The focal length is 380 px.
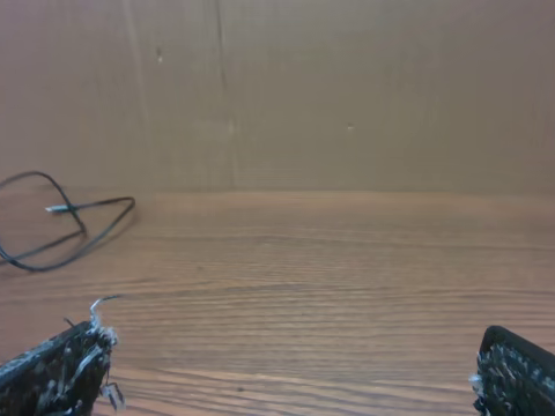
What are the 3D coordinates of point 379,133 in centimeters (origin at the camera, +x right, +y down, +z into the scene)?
(16.1, -11.7, 58.0)

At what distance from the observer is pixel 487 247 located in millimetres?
447

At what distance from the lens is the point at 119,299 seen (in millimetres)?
408

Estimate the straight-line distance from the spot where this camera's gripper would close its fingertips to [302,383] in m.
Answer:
0.228

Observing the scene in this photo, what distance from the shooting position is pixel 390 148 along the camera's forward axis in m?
0.588

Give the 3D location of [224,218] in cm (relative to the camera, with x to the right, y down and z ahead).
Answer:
(-7.7, 1.6, 56.3)

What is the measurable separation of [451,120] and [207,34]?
1.272 ft

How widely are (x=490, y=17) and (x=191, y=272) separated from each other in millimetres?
514

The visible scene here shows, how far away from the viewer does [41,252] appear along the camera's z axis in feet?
1.674

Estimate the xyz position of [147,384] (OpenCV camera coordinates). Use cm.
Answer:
(-10.5, 14.3, 30.9)

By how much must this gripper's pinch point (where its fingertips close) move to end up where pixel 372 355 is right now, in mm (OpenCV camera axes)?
(76, 91, 221)

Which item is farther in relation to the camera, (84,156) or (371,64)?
(84,156)

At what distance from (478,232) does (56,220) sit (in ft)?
2.025

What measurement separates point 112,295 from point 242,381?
0.194 m

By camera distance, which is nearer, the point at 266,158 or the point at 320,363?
the point at 320,363

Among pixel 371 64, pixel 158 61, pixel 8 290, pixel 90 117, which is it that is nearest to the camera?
pixel 8 290

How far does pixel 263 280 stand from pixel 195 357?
0.387ft

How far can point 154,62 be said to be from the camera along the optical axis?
0.587m

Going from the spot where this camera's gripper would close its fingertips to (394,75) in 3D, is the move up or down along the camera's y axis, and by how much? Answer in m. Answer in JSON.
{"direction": "up", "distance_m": 0.229}

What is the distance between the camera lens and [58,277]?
0.455 m

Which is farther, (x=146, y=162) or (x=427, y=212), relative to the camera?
(x=146, y=162)

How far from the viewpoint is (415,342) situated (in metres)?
0.324

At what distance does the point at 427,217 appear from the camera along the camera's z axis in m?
0.526

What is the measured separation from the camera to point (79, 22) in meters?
0.577

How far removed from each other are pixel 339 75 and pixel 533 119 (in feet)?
0.975

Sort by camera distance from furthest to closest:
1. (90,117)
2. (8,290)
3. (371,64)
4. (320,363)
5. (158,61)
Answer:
(90,117), (158,61), (371,64), (8,290), (320,363)

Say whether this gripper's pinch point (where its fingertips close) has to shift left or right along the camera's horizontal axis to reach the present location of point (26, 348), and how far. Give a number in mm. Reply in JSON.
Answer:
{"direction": "left", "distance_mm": 235}
